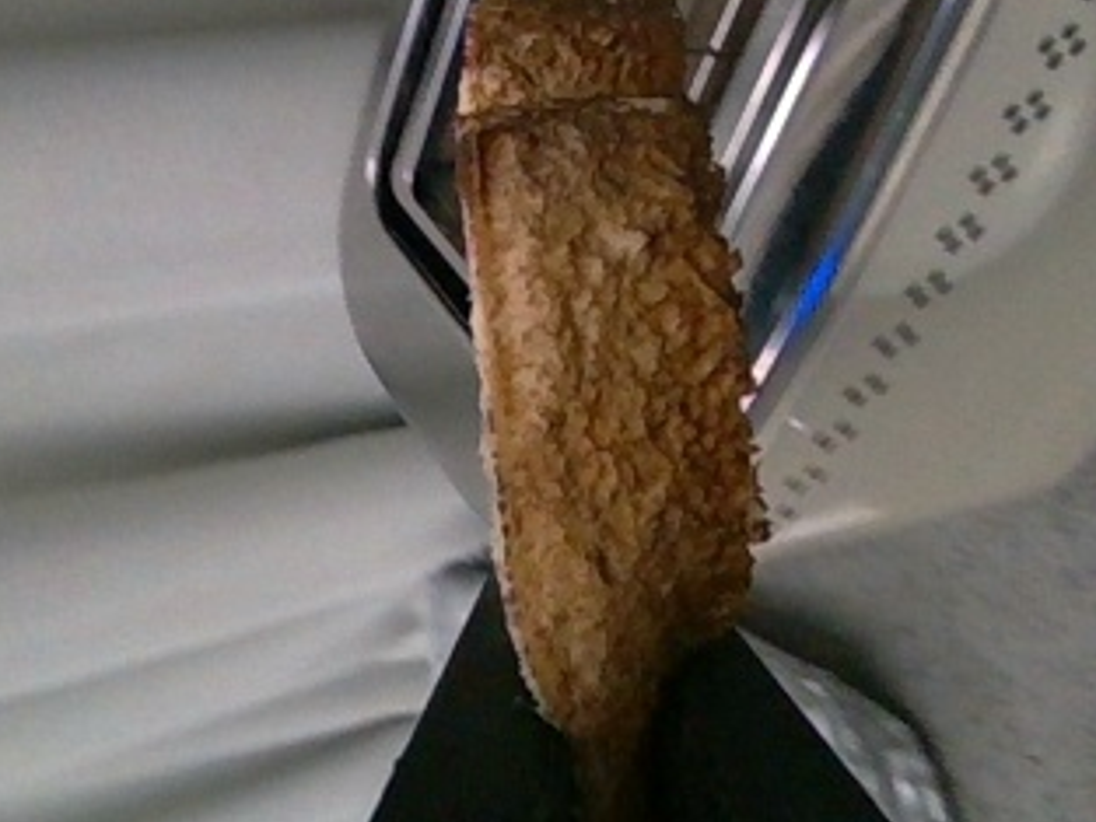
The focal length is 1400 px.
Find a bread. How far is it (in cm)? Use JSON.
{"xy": [611, 341], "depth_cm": 8.0}
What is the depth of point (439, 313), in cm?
34.7
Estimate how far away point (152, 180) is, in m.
0.406
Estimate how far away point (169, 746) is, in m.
0.565
